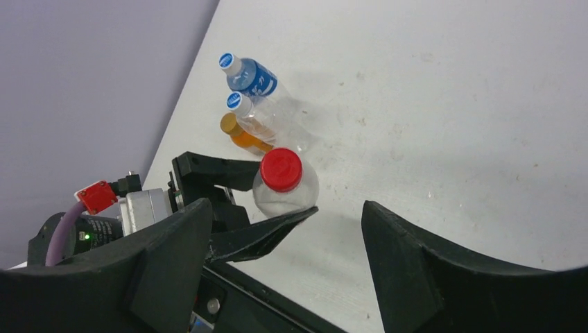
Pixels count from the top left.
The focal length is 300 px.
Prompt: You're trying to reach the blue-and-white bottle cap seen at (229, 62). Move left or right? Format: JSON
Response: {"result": "left"}

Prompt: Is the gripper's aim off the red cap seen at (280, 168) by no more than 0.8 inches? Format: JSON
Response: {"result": false}

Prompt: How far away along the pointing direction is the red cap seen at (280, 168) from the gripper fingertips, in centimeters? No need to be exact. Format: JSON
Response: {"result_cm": 6}

